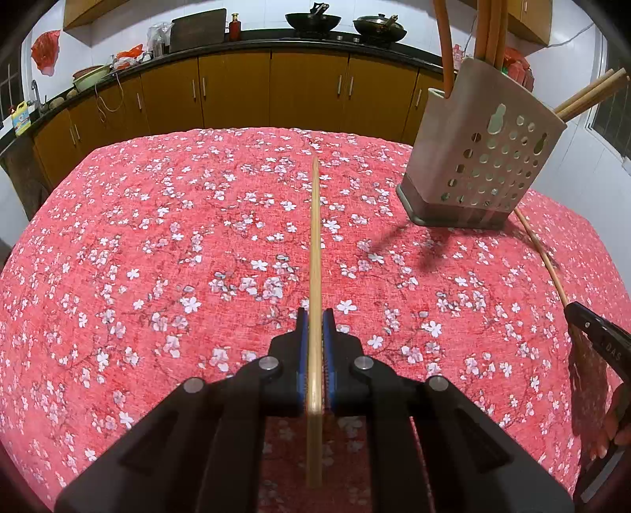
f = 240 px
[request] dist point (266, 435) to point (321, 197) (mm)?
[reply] Approximately 177 millimeters
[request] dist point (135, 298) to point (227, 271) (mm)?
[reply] Approximately 67 millimeters
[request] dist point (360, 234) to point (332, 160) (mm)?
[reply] Approximately 110 millimeters
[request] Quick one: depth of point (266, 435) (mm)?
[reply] Approximately 89 millimeters
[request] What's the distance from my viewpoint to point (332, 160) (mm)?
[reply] Approximately 244 millimeters
